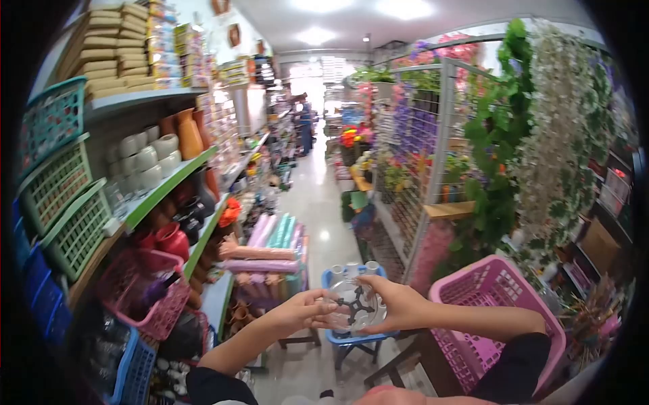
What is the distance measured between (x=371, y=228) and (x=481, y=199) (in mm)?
1298

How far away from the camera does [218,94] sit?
130.7 centimetres

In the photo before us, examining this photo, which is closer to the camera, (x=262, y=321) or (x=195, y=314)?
(x=262, y=321)

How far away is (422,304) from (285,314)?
0.209 metres

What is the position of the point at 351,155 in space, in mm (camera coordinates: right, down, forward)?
(252, -514, 2285)

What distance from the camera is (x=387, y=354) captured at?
1251 mm

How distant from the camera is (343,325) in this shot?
11.60 inches

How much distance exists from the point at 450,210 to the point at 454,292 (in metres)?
0.399

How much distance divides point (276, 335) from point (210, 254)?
4.391ft

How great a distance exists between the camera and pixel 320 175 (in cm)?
426.0

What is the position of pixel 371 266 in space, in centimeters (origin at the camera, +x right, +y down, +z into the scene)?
(19.9, 30.9, 93.0)

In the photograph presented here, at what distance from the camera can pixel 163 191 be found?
2.088ft

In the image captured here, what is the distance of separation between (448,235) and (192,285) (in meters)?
1.340

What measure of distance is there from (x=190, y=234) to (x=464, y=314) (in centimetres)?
104.4

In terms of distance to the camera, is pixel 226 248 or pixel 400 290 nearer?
pixel 400 290

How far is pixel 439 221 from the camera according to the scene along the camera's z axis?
849 millimetres

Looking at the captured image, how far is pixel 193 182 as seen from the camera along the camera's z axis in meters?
0.936

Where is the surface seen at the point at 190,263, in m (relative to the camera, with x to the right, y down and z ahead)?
(-0.605, 0.275, 0.725)

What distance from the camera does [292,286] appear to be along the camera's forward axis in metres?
0.767

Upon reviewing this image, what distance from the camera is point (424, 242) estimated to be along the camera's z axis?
2.955 feet
